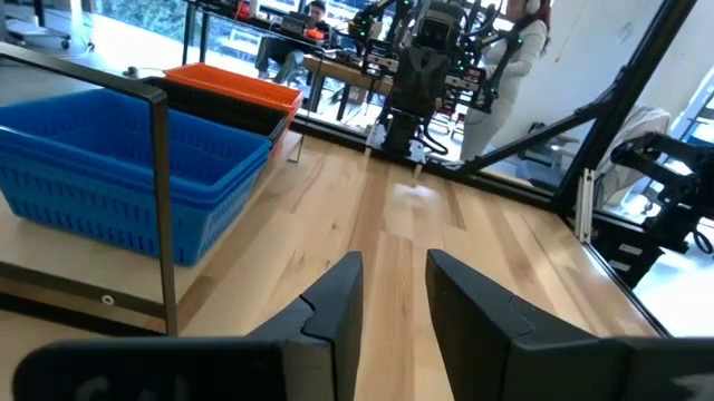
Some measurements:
**In the gripper's own coordinates, how far up or down is the black basket located at (227, 110) from its approach axis?**
0.013 m up in the wrist view.

**How far off is the black basket located at (227, 110) from whoever took this picture?**
Somewhere near 0.437 m.

**Along the approach axis only, how far from the fingertips to the blue basket located at (107, 189)?**
Approx. 0.123 m.

**Need to know: does aligning with the blue basket located at (107, 189) require a leftward move of the jaws?**
yes

